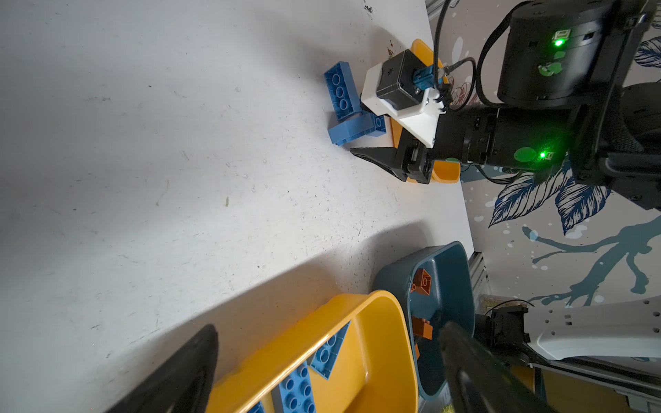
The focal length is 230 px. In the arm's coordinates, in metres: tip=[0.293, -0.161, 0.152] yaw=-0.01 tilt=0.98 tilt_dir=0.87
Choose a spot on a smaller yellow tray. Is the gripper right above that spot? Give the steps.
Smaller yellow tray: pixel (370, 383)
Spot straight below the gripper: (210, 298)
Error right in the image ≈ 0.204 m
Error up in the image ≈ -0.118 m
Image right, in the arm's axes = (cos(yaw), sin(yaw)) = (cos(-0.01), sin(-0.01)) = (1.000, -0.010)
Image up, in the arm's axes = (-sin(yaw), cos(yaw)) = (0.010, 1.000)
Move = error right × image right + error up × image up = 0.204 × (1.000, -0.010) + (-0.118) × (0.010, 1.000) = (0.203, -0.120) m
Target = tip + move = (0.293, -0.161) + (0.203, -0.120) = (0.496, -0.281) m
Distance to move = √(0.203² + (-0.120)²) = 0.236 m
Lined up (within 0.02 m)? 0.236 ≥ 0.02, so no
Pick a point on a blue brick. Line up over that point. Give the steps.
Blue brick: pixel (341, 85)
Spot straight below the gripper: (210, 298)
Error right in the image ≈ 0.131 m
Error up in the image ≈ 0.243 m
Image right, in the arm's axes = (cos(yaw), sin(yaw)) = (cos(-0.01), sin(-0.01)) = (1.000, -0.010)
Image up, in the arm's axes = (-sin(yaw), cos(yaw)) = (0.010, 1.000)
Move = error right × image right + error up × image up = 0.131 × (1.000, -0.010) + 0.243 × (0.010, 1.000) = (0.133, 0.242) m
Target = tip + move = (0.293, -0.161) + (0.133, 0.242) = (0.426, 0.081) m
Distance to move = √(0.133² + 0.242²) = 0.276 m
Lined up before moving (within 0.02 m)? 0.276 ≥ 0.02, so no
